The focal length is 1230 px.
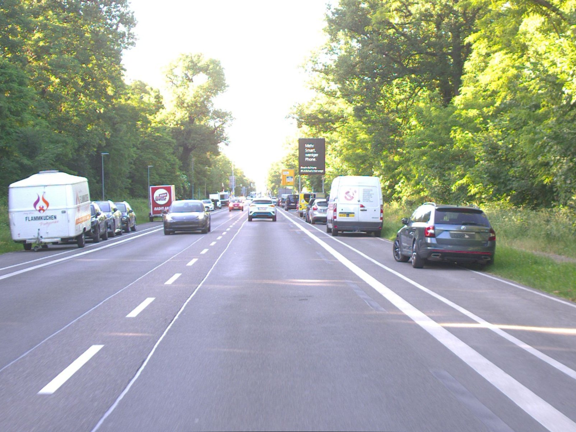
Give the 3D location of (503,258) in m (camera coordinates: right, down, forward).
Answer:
(4.72, 0.92, 27.00)

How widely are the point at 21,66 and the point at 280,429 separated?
66.6m

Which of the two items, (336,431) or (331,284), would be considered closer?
(336,431)

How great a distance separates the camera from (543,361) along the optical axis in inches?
455

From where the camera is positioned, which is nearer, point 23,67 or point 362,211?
point 362,211

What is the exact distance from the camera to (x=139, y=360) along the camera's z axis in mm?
11301

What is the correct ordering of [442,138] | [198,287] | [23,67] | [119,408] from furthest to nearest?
[23,67] → [442,138] → [198,287] → [119,408]

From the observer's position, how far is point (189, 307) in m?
16.7

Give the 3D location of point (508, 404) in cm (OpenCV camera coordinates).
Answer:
(165, 140, 923)

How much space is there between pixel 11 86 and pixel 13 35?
410 centimetres

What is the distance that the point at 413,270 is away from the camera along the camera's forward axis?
25.8m

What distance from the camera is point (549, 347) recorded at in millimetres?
12752

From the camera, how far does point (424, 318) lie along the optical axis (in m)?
15.5

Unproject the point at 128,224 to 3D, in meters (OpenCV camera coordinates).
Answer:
(-6.79, 0.37, 52.53)

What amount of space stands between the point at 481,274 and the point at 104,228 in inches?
901

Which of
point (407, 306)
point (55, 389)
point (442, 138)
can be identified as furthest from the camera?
point (442, 138)

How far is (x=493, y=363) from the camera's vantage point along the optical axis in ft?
37.4

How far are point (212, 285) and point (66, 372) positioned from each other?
1012cm

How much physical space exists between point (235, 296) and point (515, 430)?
10.9 m

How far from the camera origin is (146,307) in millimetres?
16781

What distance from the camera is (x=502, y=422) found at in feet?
27.4

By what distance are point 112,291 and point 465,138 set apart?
4927cm

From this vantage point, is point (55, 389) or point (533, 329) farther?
point (533, 329)
